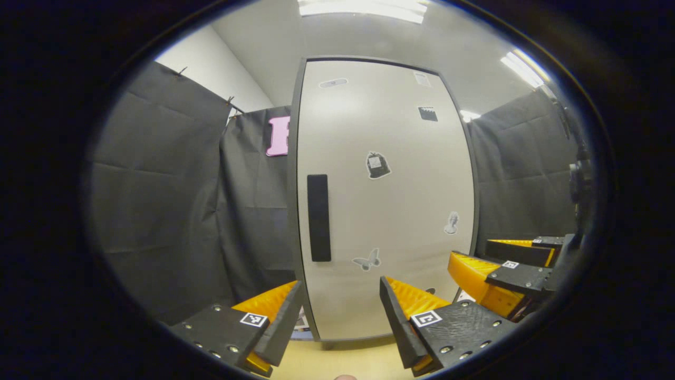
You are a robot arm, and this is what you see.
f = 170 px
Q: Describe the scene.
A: A pale door or panel with a dark frame, a black handle and several black-and-white stickers stands in front of the camera. Dark curtains hang on both sides, with a pink letter-like shape on the left one. Black and yellow-orange gripper fingers with square markers reach in from the bottom and right.
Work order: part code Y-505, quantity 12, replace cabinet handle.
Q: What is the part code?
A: The part code is Y-505.
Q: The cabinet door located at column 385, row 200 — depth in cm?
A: I'd say 27.6cm.
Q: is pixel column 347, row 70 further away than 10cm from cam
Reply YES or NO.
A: YES
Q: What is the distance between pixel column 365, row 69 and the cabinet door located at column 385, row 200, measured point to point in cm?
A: Looks like 34.1cm.
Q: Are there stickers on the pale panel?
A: Yes, several.
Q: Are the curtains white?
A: No, the curtains are dark, close to black.
